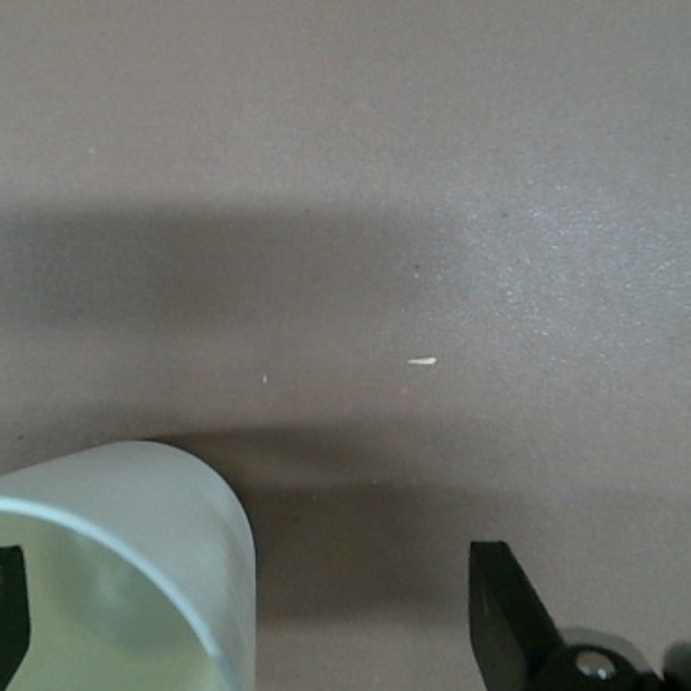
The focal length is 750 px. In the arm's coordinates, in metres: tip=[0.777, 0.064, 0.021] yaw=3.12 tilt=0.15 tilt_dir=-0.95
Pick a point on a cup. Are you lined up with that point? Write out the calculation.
Cup: at (130, 531)
Where the gripper would land: (247, 554)
Error right in the image ≈ -0.010 m
Error up in the image ≈ 0.022 m
Image right, in the arm's axes = (cos(yaw), sin(yaw)) = (cos(3.12), sin(3.12)) = (-1.000, 0.022)
Image up, in the arm's axes = (-sin(yaw), cos(yaw)) = (-0.022, -1.000)
Move = error right × image right + error up × image up = -0.010 × (-1.000, 0.022) + 0.022 × (-0.022, -1.000) = (0.010, -0.022) m
Goal = tip + move = (0.777, 0.064) + (0.010, -0.022) = (0.787, 0.042) m
Distance to move = √(0.010² + (-0.022)²) = 0.024 m
Lined up (within 0.02 m)? 0.024 ≥ 0.02, so no
